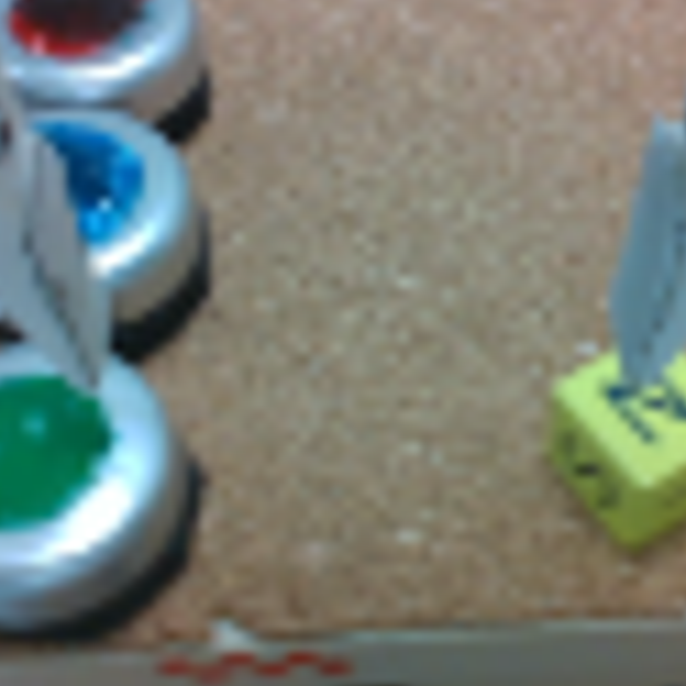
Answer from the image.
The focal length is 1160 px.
[INFO] sensor-to-point at 525,536 distance: 30.0 centimeters
[INFO] nearer to lens (the point at 127,669 / the point at 38,16): The point at 127,669
[INFO] the point at 448,337 observed depth: 33.6 centimeters
